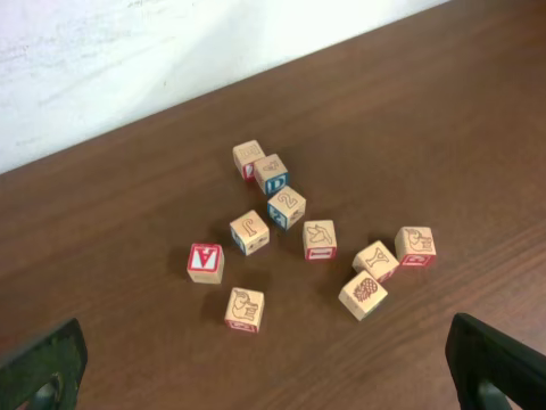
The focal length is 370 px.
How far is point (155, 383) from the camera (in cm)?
33.3
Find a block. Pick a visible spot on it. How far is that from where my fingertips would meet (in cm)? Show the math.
Where the fingertips would meet: at (264, 337), depth: about 9.5 cm
Block: at (246, 306), depth: about 33.7 cm
Forward = object depth - fingertip depth = 33.7 - 9.5 = 24.2 cm
Right of the fingertips: about -1.9 cm
Down from the fingertips: about 5.8 cm
Total distance = sqrt(forward^2 + right^2 + down^2) = sqrt(24.2^2 + (-1.9)^2 + 5.8^2) = 25.0 cm
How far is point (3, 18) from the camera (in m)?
0.361
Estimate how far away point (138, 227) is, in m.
0.424
